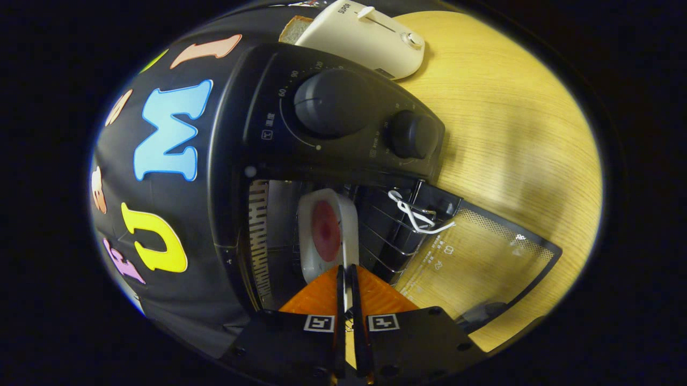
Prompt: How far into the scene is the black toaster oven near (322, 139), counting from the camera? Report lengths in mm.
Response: about 80 mm

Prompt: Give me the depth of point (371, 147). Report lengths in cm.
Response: about 9.9 cm

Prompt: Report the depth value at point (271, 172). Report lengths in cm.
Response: about 7.6 cm

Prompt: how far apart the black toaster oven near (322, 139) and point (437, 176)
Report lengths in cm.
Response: about 14.5 cm

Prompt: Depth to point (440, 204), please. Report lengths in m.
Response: about 0.137 m

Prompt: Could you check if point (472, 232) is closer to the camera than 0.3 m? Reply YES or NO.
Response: YES

